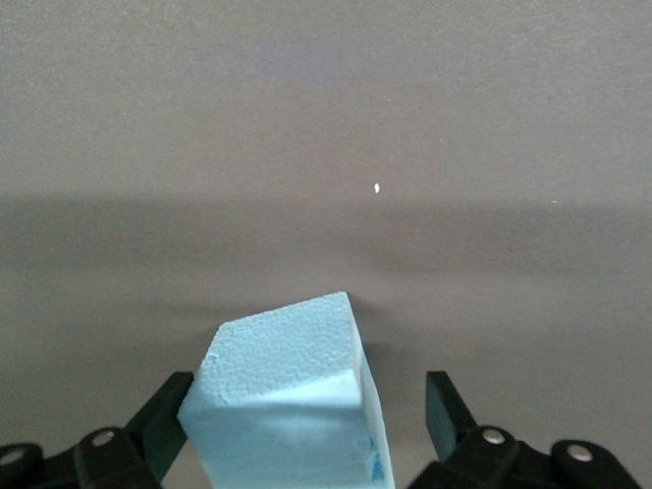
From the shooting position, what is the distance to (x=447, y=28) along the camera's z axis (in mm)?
137

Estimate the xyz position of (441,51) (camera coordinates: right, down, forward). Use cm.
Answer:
(4.0, -6.9, 13.9)

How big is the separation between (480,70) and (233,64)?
0.09 m

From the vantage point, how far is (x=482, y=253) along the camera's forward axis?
16.3 centimetres

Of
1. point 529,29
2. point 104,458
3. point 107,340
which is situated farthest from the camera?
point 107,340

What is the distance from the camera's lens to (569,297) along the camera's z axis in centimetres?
17.0

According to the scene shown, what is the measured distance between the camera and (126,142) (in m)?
0.15

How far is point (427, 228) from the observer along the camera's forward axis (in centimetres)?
15.9

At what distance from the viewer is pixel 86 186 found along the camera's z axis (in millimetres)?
152

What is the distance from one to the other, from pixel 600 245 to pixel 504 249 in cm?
4.0

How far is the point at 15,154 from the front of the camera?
148mm

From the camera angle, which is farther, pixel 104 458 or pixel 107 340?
pixel 107 340

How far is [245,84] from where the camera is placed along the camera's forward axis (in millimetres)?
142

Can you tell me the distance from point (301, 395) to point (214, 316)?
0.07 metres

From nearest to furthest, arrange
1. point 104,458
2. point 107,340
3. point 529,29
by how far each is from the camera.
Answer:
point 104,458 < point 529,29 < point 107,340

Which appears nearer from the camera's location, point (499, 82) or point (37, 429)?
point (499, 82)

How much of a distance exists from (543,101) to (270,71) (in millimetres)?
101

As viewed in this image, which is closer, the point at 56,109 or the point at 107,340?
the point at 56,109

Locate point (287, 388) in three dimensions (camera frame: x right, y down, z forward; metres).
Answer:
(-0.013, 0.044, 0.122)

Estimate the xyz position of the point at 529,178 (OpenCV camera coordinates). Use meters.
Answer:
(0.079, -0.026, 0.154)

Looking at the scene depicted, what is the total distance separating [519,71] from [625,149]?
0.174 ft

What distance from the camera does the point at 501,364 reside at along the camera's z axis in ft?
0.59

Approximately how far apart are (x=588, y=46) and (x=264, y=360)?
0.16 m
